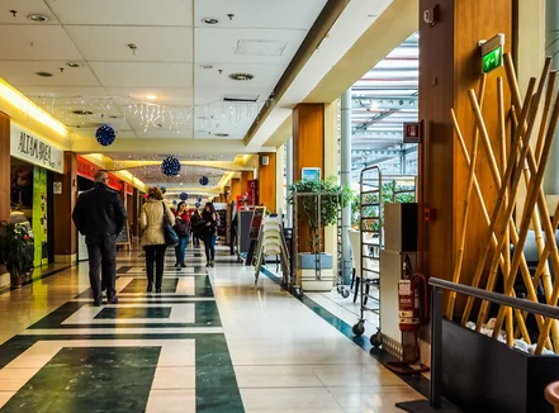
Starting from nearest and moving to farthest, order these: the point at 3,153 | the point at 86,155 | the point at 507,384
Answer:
1. the point at 507,384
2. the point at 3,153
3. the point at 86,155

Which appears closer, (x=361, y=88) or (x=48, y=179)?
(x=361, y=88)

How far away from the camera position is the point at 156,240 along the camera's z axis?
756 cm

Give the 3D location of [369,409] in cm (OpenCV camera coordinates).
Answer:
(47, 106, 300)

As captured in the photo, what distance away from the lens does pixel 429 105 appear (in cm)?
418

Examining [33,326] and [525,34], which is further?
[33,326]

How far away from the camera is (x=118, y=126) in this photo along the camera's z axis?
481 inches

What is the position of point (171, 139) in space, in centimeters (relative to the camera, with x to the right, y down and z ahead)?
(-270, -167, 1444)

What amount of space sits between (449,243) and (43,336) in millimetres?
3363

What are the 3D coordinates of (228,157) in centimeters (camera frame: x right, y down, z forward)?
(-153, -146, 1734)

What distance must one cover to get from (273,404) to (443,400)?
37.0 inches

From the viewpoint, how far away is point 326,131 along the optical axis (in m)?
9.54

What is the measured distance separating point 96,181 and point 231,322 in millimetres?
2363

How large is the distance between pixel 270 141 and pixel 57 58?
23.6 ft

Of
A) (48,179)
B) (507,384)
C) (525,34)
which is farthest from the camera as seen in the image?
(48,179)

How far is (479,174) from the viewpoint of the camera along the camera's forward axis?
377 cm

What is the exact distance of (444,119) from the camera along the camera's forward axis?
3.91m

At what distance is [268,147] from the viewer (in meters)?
14.9

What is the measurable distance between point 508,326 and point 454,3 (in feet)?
6.96

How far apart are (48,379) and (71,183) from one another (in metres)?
10.6

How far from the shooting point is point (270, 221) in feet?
27.9

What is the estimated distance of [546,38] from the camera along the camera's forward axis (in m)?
4.12

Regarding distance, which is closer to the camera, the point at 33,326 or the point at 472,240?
the point at 472,240
